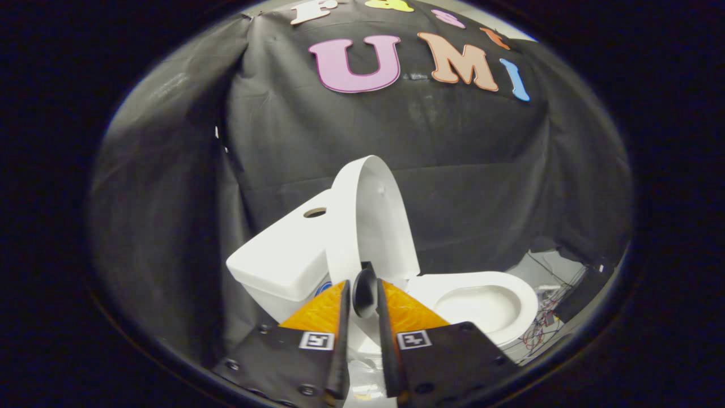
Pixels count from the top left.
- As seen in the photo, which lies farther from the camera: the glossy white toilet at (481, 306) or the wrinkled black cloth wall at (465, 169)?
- The wrinkled black cloth wall
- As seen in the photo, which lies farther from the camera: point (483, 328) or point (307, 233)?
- Point (483, 328)
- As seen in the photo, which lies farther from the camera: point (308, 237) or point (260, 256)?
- Point (308, 237)
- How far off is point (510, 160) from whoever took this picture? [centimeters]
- About 63.5 centimeters
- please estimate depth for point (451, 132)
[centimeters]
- About 57.0 centimeters
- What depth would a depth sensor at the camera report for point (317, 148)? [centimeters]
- About 55.5 centimeters
